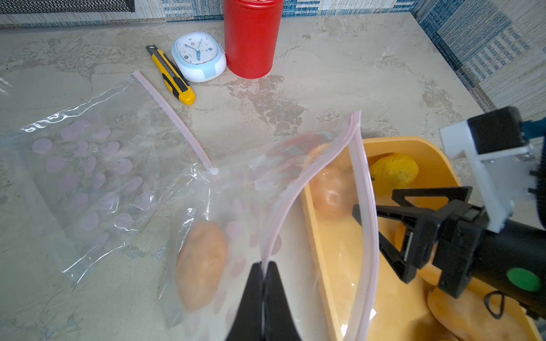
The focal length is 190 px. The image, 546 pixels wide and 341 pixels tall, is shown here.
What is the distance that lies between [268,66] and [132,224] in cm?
37.4

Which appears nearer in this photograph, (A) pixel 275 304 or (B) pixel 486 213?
(A) pixel 275 304

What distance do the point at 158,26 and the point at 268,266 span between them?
558mm

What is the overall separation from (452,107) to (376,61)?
207mm

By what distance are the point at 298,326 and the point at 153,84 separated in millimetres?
464

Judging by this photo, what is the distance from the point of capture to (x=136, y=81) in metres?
0.379

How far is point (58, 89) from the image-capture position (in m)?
0.352

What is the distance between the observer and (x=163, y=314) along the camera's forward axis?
24.9 cm

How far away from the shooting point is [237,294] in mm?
268

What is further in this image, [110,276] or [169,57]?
[169,57]

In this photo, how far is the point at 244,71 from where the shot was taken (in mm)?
400

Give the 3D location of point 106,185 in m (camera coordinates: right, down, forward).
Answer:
(-0.246, 0.029, 0.298)

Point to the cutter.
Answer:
(171, 74)

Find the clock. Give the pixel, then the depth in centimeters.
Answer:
(198,55), 38.0 centimeters

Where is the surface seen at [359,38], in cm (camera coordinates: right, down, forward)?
(26.2, -32.5, 51.9)

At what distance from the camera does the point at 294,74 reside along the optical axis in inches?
17.18

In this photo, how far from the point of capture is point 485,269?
0.156 m

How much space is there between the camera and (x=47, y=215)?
27.4cm

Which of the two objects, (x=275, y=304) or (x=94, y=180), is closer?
(x=275, y=304)
